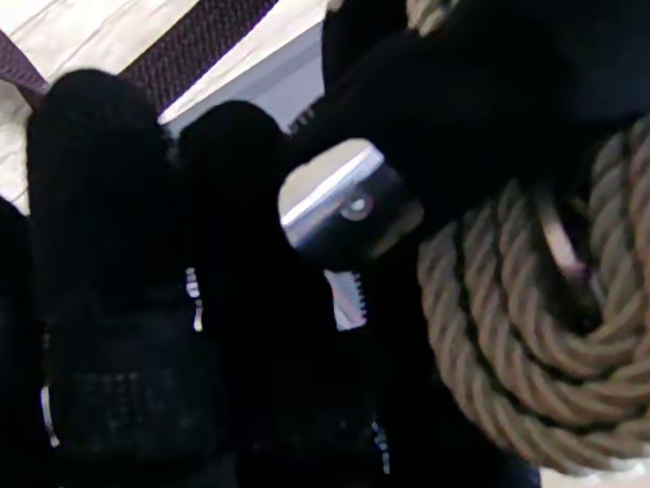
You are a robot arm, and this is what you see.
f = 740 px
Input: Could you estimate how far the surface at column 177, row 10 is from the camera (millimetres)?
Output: approximately 374 mm
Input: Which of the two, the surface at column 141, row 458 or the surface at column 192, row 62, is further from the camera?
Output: the surface at column 192, row 62
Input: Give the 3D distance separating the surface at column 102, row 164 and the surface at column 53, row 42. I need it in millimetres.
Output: approximately 252 mm
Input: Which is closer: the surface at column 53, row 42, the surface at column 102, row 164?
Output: the surface at column 102, row 164
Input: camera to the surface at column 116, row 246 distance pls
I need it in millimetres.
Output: approximately 83 mm
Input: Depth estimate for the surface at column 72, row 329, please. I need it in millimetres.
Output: approximately 81 mm
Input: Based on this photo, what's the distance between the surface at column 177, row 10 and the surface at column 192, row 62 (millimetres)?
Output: approximately 27 mm
